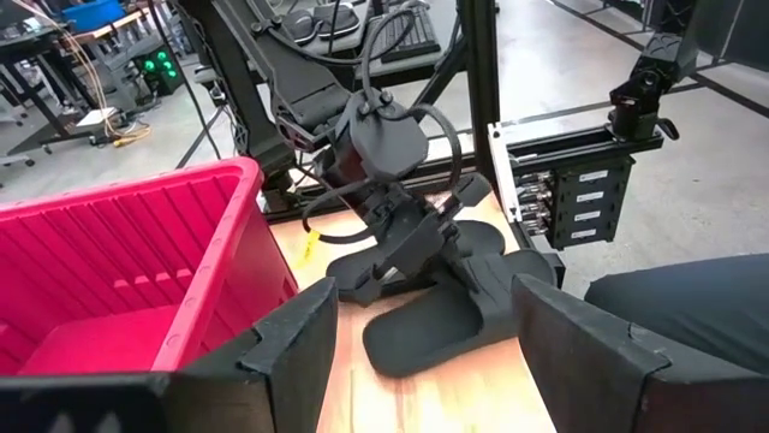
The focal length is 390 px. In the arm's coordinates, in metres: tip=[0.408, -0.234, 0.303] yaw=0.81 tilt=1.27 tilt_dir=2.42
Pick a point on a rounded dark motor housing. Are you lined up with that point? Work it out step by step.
Rounded dark motor housing: at (387, 137)
Spot straight below the gripper: below the picture
Error right in the picture ~ -0.019 m
Error up in the picture ~ 0.222 m
Picture right, in the arm's axes = (cos(yaw), sin(yaw)) = (cos(0.81), sin(0.81)) = (0.689, 0.724)
Picture up, in the arm's axes = (-sin(yaw), cos(yaw)) = (-0.724, 0.689)
Move = error right * picture right + error up * picture up = -0.019 * (0.689, 0.724) + 0.222 * (-0.724, 0.689) = (-0.174, 0.139) m
Goal = tip + move = (0.408, -0.234) + (-0.174, 0.139) = (0.234, -0.095) m
Length of the move = sqrt((-0.174)**2 + 0.139**2) = 0.223 m
Lined up (within 0.02 m)? 0.223 >= 0.02, so no
